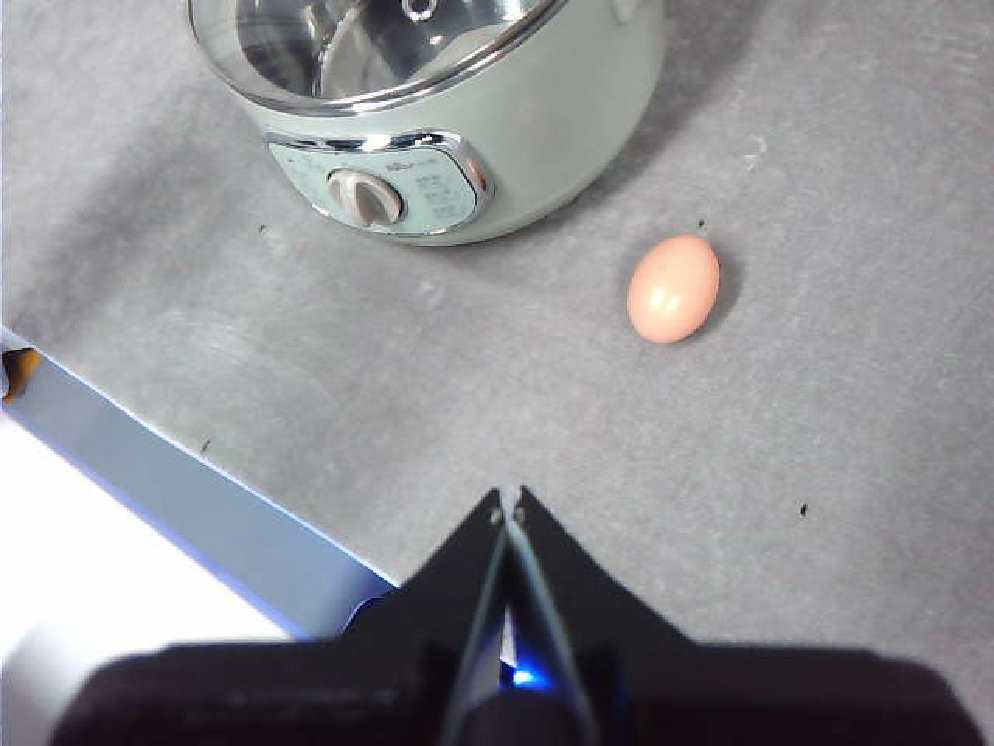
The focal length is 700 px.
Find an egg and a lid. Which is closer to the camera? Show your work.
Egg: at (674, 280), depth ≈ 35.2 cm
Lid: at (295, 55), depth ≈ 43.6 cm
Comparison: 35.2 < 43.6
Closer to the camera: egg
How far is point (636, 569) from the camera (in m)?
0.344
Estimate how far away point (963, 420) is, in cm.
32.4
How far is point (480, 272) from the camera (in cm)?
43.1
